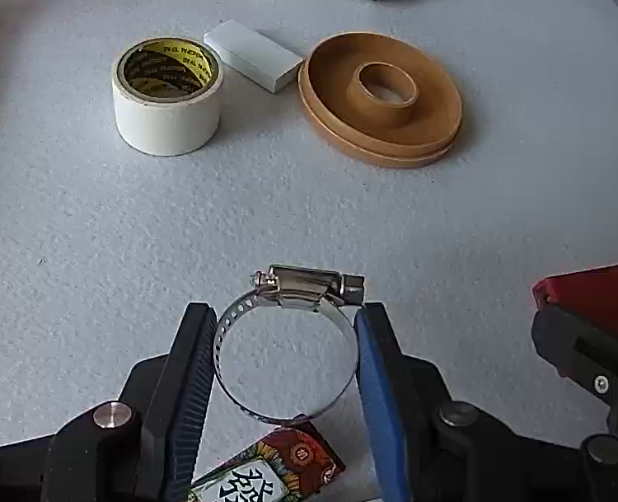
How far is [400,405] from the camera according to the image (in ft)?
0.278

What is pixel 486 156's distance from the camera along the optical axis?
0.247 meters

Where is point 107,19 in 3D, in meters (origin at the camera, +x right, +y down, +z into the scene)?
(-0.112, -0.127, 0.245)

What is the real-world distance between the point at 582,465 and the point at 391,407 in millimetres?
35

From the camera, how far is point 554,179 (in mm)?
250

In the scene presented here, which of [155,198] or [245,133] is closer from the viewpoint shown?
[155,198]

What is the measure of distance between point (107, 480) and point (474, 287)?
0.561 ft

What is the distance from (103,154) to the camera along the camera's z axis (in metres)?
0.199

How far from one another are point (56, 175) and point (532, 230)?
21.7 cm

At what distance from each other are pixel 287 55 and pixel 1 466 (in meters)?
0.219

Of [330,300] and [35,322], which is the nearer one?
[330,300]

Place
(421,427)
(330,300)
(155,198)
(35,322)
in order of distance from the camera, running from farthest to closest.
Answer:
(155,198)
(35,322)
(330,300)
(421,427)

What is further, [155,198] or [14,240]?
[155,198]

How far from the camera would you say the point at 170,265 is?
7.15 inches

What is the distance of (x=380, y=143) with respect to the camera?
215mm

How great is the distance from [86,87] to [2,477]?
0.197 metres

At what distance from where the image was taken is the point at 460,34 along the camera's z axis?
0.305m

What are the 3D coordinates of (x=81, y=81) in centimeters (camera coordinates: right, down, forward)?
(-11.0, -8.0, 21.8)

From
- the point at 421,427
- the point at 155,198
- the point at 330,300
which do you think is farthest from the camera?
the point at 155,198

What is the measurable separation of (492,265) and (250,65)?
146 mm

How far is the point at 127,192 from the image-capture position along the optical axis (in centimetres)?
19.3

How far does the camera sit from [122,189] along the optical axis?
19.3 centimetres

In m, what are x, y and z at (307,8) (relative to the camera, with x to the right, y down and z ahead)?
(0.000, -0.147, 0.284)
